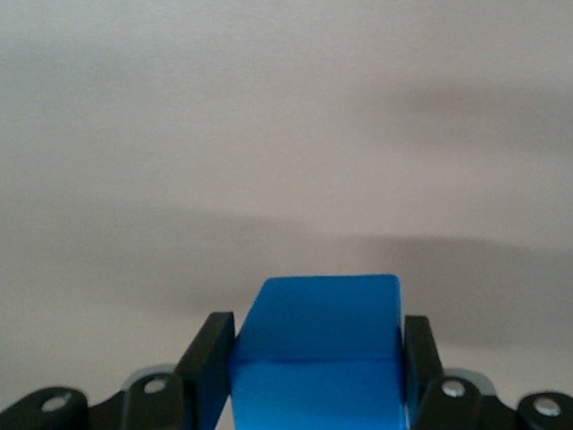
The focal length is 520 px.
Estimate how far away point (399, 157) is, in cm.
25.5
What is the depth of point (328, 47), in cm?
24.6
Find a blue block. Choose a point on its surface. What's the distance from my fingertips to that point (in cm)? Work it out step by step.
Where the fingertips would meet: at (322, 343), depth: about 16.4 cm
Blue block: at (316, 362), depth: about 13.6 cm
Forward = object depth - fingertip depth = 13.6 - 16.4 = -2.8 cm
Right of the fingertips: about 0.0 cm
Down from the fingertips: about -0.5 cm
Total distance = sqrt(forward^2 + right^2 + down^2) = sqrt((-2.8)^2 + 0.0^2 + (-0.5)^2) = 2.8 cm
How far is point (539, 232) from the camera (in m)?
0.26
